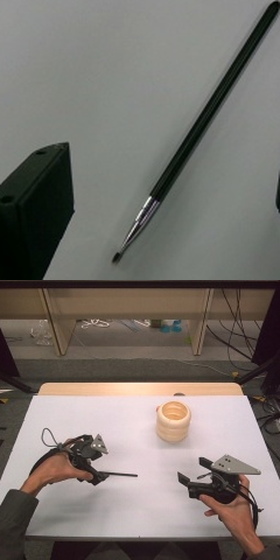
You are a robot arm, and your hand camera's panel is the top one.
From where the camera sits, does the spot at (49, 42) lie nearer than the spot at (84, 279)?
No.
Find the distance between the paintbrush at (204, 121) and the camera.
In camera coordinates, the paintbrush at (204, 121) has a depth of 6.0 inches.
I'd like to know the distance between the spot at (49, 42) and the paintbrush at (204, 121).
The distance from the spot at (49, 42) to the paintbrush at (204, 121) is 3.8 inches.
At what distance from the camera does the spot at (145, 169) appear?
In camera coordinates, the spot at (145, 169) has a depth of 6.1 inches.
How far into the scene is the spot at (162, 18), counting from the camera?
The spot at (162, 18) sits 6.6 inches from the camera.
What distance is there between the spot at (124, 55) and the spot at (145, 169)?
The 3D distance between the spot at (124, 55) and the spot at (145, 169) comes to 2.4 inches.
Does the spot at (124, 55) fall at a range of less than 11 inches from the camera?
Yes.
